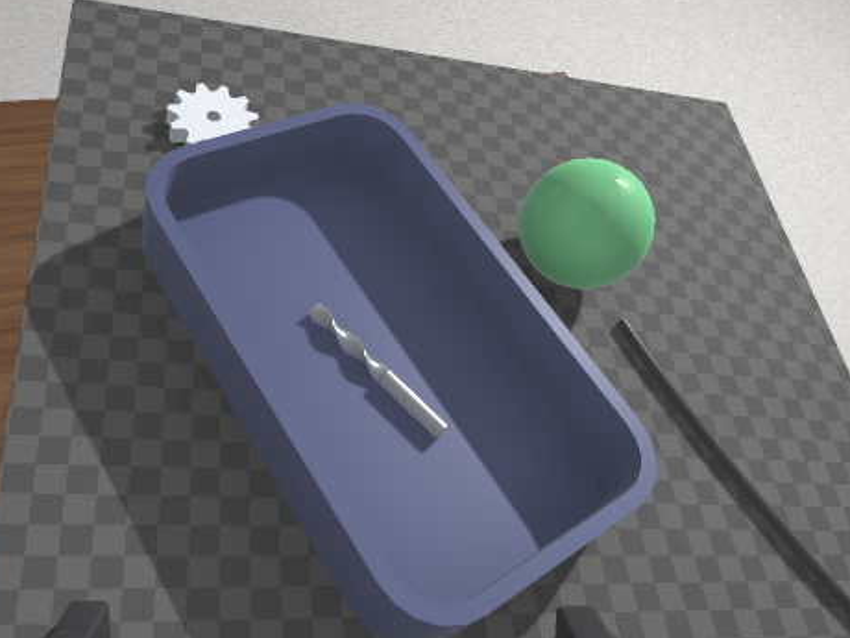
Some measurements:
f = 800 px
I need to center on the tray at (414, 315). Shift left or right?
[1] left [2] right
2
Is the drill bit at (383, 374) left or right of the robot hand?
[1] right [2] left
1
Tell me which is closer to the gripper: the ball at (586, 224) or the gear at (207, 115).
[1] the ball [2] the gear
1
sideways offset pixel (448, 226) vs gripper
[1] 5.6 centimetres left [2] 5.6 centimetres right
2
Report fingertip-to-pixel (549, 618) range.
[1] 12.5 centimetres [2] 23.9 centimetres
2
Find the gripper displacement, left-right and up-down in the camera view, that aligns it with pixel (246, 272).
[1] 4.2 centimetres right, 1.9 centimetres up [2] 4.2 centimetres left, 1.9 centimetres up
2
